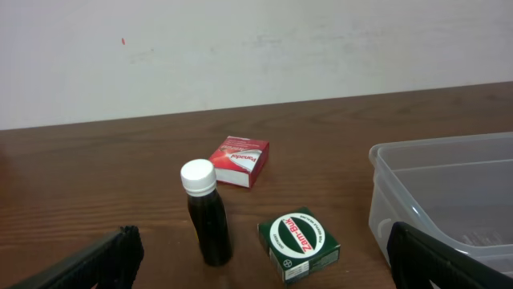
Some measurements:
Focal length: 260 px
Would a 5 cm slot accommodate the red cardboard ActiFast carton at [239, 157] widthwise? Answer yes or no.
no

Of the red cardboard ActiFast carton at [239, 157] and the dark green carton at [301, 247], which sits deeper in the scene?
red cardboard ActiFast carton

